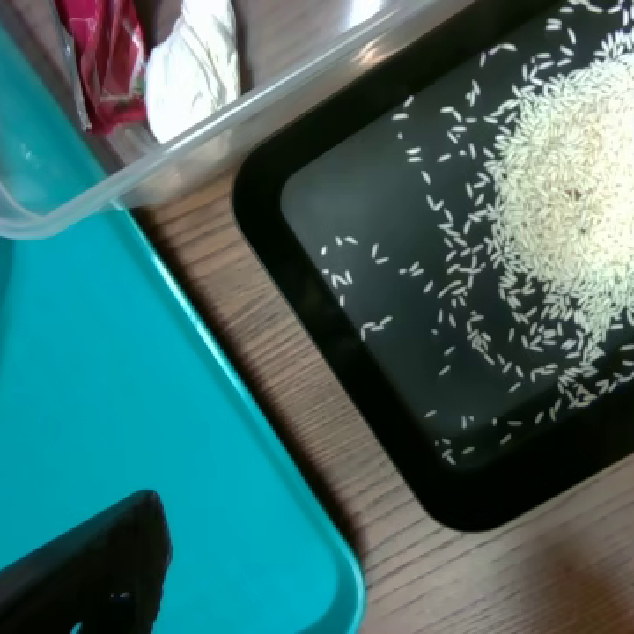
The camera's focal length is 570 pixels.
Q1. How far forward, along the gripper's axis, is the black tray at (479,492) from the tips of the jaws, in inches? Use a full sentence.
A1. Measured along the approach axis, the fingertips are short of the black tray at (479,492) by 5.5 inches.

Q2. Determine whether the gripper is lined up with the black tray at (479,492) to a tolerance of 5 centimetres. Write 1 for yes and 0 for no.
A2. 0

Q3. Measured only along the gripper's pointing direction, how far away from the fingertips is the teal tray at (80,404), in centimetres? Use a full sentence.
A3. Moving straight along its axis, the tool tip reaches the level of the teal tray at (80,404) after 16.0 centimetres.

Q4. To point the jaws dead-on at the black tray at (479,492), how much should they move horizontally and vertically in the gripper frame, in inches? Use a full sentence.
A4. It's 1.4 inches to the right and 4.7 inches down in the gripper's frame.

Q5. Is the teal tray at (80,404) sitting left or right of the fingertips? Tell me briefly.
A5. The teal tray at (80,404) lies to the gripper's left.

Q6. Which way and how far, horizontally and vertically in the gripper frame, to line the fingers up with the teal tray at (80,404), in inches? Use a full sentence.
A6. Move the gripper 6.2 inches to the left and 3.3 inches down.

